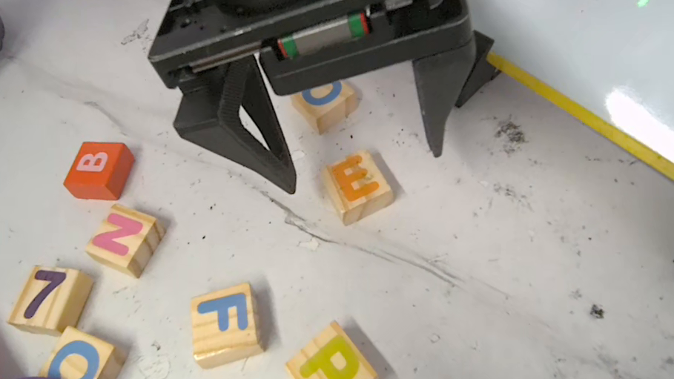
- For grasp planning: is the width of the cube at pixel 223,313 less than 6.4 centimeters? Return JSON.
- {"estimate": true}
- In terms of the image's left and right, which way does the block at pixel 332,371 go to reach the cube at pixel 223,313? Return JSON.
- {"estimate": "left"}
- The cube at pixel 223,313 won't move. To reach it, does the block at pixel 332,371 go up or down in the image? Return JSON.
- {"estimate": "up"}
